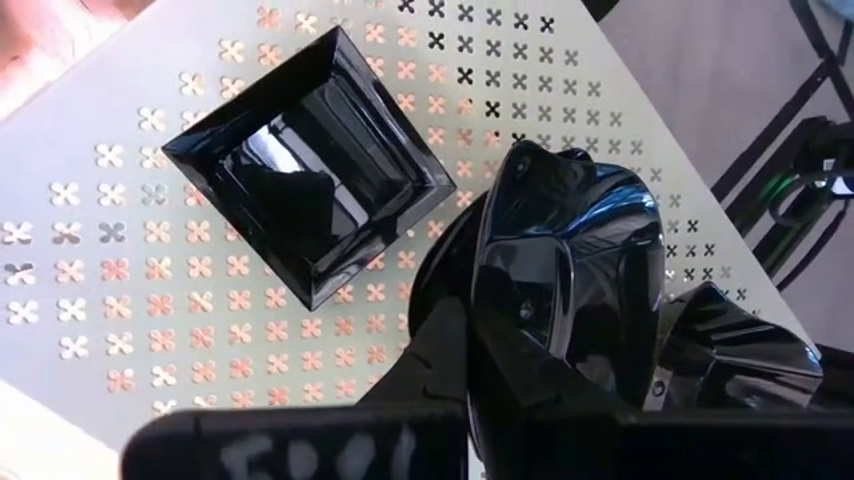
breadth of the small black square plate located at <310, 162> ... 6.1 centimeters
